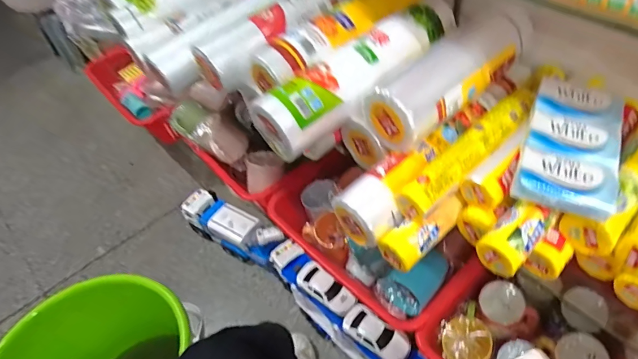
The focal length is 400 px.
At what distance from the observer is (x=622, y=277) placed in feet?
1.24

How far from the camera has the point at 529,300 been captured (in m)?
0.70

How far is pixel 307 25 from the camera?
1.868 feet

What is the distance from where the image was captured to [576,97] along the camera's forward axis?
43.5 cm

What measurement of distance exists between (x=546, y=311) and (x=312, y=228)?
1.602ft

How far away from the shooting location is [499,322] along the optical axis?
67.8 centimetres

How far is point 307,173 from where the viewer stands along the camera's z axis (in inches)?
35.96

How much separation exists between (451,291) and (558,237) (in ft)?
1.04

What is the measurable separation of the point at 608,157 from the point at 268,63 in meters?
0.42

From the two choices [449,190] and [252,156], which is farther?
[252,156]

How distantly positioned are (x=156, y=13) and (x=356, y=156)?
508 millimetres

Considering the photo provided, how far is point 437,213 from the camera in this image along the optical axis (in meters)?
0.45

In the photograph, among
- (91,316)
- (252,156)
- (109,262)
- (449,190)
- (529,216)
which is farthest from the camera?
(109,262)

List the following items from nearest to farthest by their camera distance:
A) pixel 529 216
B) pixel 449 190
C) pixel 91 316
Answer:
pixel 529 216 < pixel 449 190 < pixel 91 316

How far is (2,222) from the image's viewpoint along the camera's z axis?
4.043ft

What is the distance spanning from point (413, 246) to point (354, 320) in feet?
1.25

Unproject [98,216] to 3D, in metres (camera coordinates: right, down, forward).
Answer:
(-0.666, 0.121, 1.329)

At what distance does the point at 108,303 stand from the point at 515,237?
692 mm

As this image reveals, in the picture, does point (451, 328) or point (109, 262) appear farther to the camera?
point (109, 262)

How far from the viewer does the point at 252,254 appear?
1.03 metres

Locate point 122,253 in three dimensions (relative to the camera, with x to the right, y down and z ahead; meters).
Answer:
(-0.541, 0.213, 1.195)

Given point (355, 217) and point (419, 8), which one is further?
point (419, 8)

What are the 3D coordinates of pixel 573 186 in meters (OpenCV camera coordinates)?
(0.248, 0.007, 0.361)
